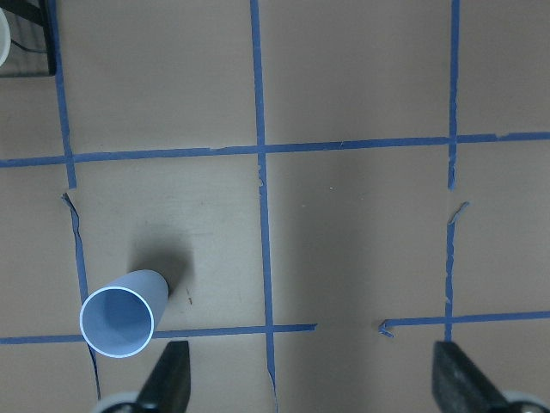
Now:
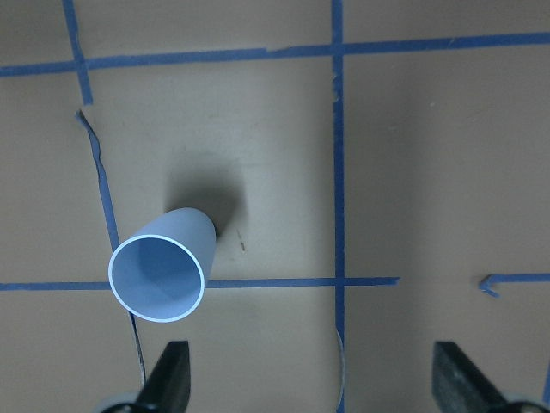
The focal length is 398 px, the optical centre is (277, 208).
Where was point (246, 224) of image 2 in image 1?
[193, 281]
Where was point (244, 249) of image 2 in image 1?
[191, 304]
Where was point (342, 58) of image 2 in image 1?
[265, 155]
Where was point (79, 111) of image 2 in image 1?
[65, 193]
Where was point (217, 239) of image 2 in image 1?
[169, 295]
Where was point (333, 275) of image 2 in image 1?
[263, 324]
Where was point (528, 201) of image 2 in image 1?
[408, 261]
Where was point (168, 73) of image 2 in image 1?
[136, 166]
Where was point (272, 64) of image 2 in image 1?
[214, 160]
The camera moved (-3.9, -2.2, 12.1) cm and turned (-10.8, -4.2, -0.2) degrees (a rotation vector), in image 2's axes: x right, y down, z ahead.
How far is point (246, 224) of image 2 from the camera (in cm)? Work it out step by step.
Match in image 1: (193, 281)
Lens distortion: small
With the camera's turn undone = (193, 281) rotated by (10.8, 4.2, 0.2) degrees = (224, 204)
Disparity in x = 224 − 246 = -22 px
Pixels from centre = 224 − 277 = -53 px
Depth = (focal length × move right − pixels from centre × move ahead) / disparity = (398 × (-3.9) − (-53) × 12.1) / (-22) = (-1552.2 − (-641.3)) / (-22) = -910.9 / (-22) = 41.4 cm
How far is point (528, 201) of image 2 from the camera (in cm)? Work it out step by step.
Match in image 1: (408, 261)
Lens distortion: small
With the camera's turn undone = (408, 261) rotated by (10.8, 4.2, 0.2) degrees = (440, 187)
Disparity in x = 440 − 528 = -88 px
Pixels from centre = 440 − 277 = 163 px
Depth = (focal length × move right − pixels from centre × move ahead) / disparity = (398 × (-3.9) − 163 × 12.1) / (-88) = (-1552.2 − 1972.3) / (-88) = -3524.5 / (-88) = 40.1 cm
